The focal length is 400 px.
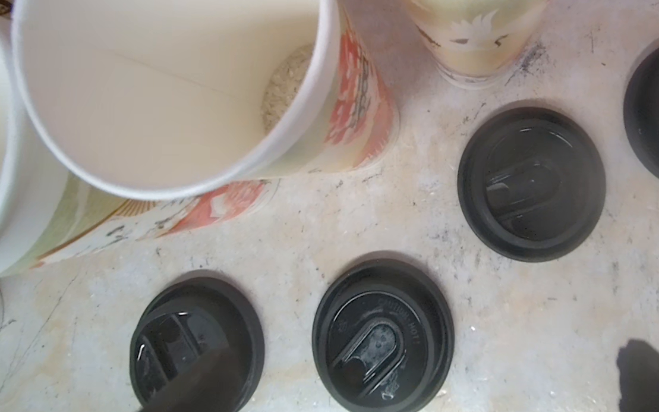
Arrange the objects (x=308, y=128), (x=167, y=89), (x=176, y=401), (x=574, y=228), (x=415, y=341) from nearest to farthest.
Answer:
(x=176, y=401) < (x=308, y=128) < (x=167, y=89) < (x=574, y=228) < (x=415, y=341)

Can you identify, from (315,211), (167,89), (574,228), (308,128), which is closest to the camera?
(308,128)

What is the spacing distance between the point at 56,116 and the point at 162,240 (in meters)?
0.20

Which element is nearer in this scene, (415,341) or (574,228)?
(574,228)

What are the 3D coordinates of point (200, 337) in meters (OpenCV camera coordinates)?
(-0.076, 0.075, 0.291)

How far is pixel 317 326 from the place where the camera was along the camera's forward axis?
10.70 inches

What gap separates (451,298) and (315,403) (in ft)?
0.36

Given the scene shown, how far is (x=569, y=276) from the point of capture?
8.95 inches

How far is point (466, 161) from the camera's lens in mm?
238

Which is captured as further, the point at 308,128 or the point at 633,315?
the point at 633,315

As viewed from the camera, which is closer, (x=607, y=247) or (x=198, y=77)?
(x=198, y=77)

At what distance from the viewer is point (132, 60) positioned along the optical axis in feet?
0.51

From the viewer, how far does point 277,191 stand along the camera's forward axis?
0.954 feet

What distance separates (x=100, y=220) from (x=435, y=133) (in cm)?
17.9

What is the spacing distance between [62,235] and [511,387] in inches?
9.27

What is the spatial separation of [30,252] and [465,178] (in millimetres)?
196

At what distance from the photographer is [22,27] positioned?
0.421ft

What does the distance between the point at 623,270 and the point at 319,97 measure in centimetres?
22.0

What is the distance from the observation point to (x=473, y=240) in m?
0.25

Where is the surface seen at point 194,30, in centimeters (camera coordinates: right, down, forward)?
(-5.3, -6.8, 17.2)

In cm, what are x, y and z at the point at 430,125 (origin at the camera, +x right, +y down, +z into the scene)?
(6.8, -5.0, 25.4)

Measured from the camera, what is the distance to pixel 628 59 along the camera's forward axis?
210 mm

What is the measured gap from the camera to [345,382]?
0.26m
